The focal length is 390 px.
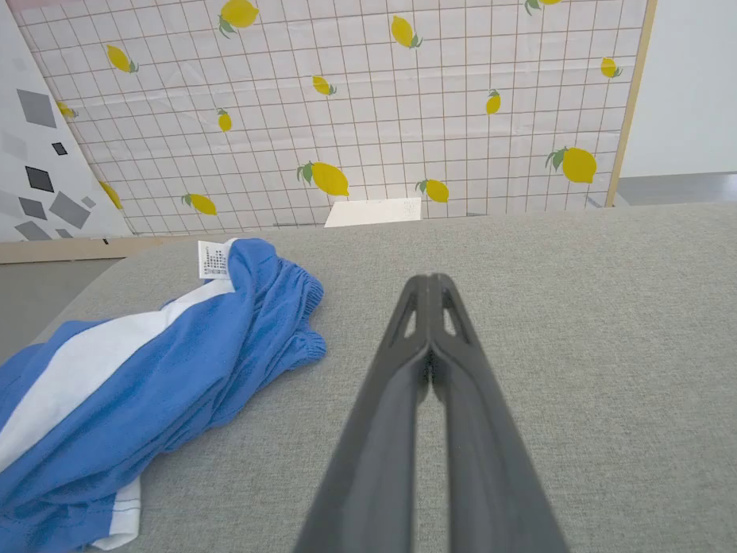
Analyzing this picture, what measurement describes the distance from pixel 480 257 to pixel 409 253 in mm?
68

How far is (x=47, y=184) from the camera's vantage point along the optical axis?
1039 mm

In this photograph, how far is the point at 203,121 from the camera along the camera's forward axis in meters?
0.877

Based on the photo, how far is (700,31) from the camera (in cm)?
75.1

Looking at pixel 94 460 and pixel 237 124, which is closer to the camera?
pixel 94 460

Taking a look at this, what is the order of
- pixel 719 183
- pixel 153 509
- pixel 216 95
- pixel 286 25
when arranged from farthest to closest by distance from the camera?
pixel 719 183 > pixel 216 95 > pixel 286 25 > pixel 153 509

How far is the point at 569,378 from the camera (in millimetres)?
233

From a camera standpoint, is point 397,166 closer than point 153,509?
No

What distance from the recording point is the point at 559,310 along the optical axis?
279 millimetres

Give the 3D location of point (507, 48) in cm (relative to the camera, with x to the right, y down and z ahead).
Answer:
(26.8, -44.5, 70.3)

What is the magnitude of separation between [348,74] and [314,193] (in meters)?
0.289

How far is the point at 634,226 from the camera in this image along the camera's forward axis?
0.361 metres

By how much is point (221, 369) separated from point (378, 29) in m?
0.723

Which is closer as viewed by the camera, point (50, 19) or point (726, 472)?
point (726, 472)

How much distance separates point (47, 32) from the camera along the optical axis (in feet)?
2.614

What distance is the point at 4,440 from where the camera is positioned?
0.197 metres

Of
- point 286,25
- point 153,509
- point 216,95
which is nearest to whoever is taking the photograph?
point 153,509

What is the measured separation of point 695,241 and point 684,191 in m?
0.923

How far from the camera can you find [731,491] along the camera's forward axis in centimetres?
17.1

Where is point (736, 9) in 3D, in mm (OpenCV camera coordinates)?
(816, -597, 713)

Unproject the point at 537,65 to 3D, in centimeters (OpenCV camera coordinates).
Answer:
(33.3, -42.0, 71.4)

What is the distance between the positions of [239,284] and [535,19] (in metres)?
0.738

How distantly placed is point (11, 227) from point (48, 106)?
17.92 inches
